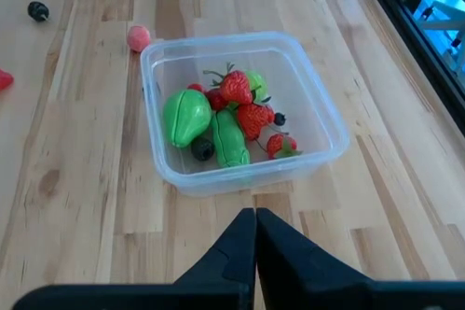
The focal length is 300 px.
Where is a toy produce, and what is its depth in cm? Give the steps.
Location: (187, 108)
Opposite edges: (169, 98), (200, 134)
Apparent size = sqrt((200 - 169)**2 + (134 - 98)**2) = 48 px
Actual size ~ 4.9 cm
Depth = focal length * actual size / apparent size = 300 * 4.9 / 48 = 30.6 cm
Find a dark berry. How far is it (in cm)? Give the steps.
Location: (201, 146)
Opposite edges: (191, 149), (214, 149)
Apparent size = 214 - 191 = 23 px
Actual size ~ 2.5 cm
Depth = focal length * actual size / apparent size = 300 * 2.5 / 23 = 32.6 cm
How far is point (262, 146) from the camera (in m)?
0.334
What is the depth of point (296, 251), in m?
0.072
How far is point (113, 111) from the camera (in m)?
0.347
